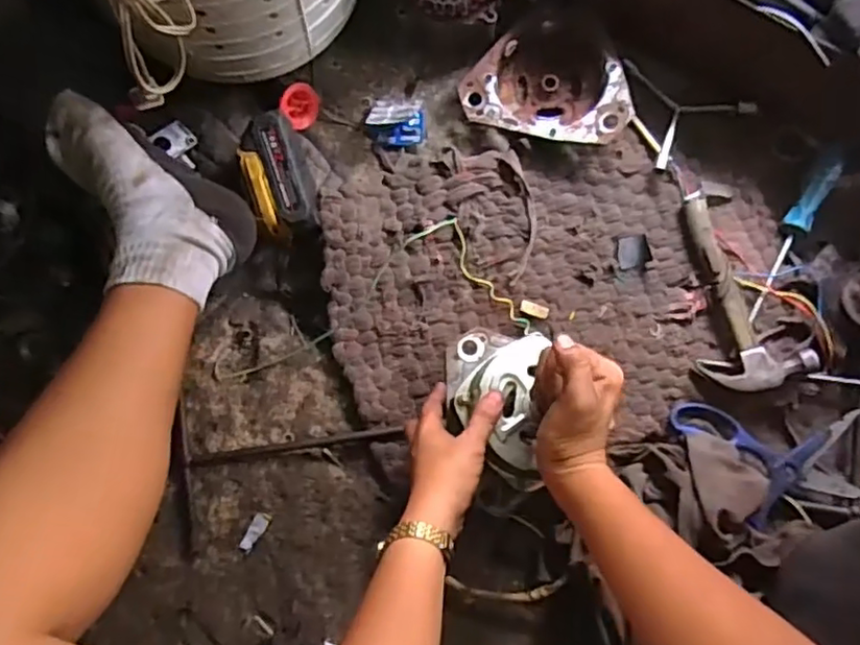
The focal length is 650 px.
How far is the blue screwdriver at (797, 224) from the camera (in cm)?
65.3
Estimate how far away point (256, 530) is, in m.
0.650
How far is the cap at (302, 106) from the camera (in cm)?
68.3
